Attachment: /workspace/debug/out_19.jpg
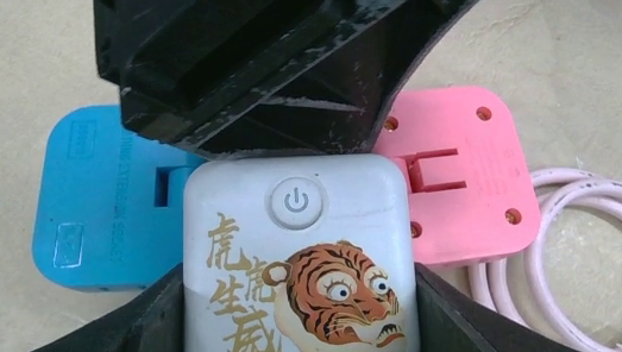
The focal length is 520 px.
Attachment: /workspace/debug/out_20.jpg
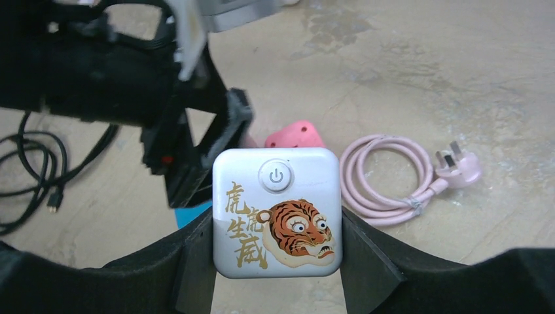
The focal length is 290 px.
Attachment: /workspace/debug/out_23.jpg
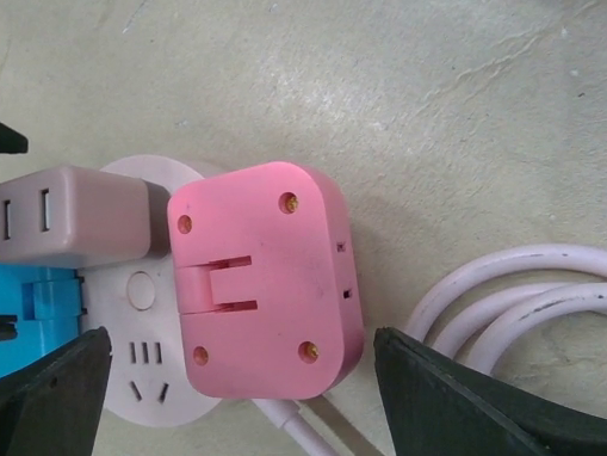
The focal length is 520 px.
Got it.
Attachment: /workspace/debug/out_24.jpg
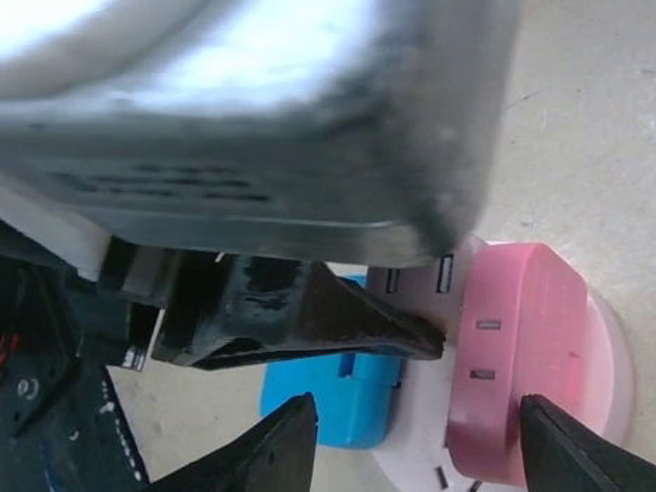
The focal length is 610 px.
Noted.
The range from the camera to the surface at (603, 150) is 0.23 m.
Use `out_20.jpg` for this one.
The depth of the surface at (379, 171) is 0.31 m.
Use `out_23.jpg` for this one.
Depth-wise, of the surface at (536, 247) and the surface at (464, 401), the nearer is the surface at (464, 401).
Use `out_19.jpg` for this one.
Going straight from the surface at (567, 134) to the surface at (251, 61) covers 0.19 m.
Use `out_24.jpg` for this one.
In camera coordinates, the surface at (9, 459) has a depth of 0.42 m.
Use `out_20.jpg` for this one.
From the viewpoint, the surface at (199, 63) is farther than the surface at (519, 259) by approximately 0.12 m.
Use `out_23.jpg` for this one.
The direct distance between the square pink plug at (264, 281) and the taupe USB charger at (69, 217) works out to 0.06 m.
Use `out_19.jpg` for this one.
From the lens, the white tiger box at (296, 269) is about 0.12 m away.
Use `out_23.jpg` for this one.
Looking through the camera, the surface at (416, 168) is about 0.17 m away.
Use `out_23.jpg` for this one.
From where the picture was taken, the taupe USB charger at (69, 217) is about 0.14 m away.
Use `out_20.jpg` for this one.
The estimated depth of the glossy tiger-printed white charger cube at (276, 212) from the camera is 0.12 m.
